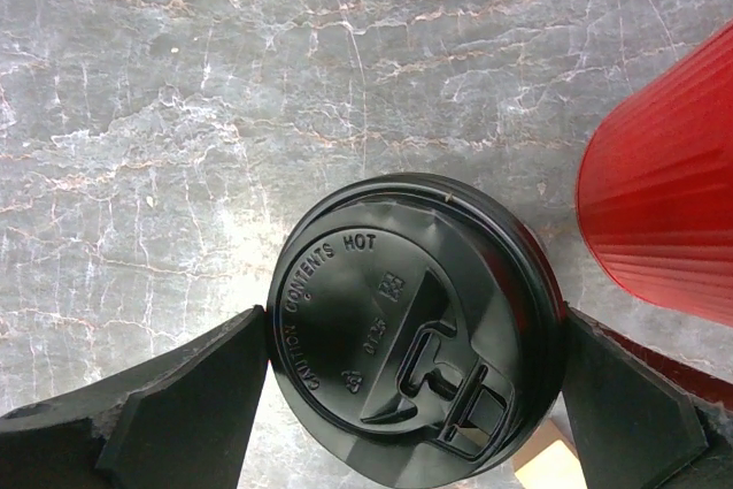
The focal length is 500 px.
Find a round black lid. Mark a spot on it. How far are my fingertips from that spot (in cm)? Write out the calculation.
Where the fingertips would meet: at (410, 318), depth ≈ 15.0 cm
Round black lid: at (416, 306), depth ≈ 12.7 cm
Ahead = object depth - fingertip depth = 12.7 - 15.0 = -2.3 cm
Right of the fingertips ≈ 0.2 cm
Down from the fingertips ≈ -0.6 cm
Distance = √(ahead² + right² + down²) = √((-2.3)² + 0.2² + (-0.6)²) = 2.4 cm
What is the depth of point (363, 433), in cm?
13.8
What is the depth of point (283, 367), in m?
0.145
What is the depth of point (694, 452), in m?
0.075
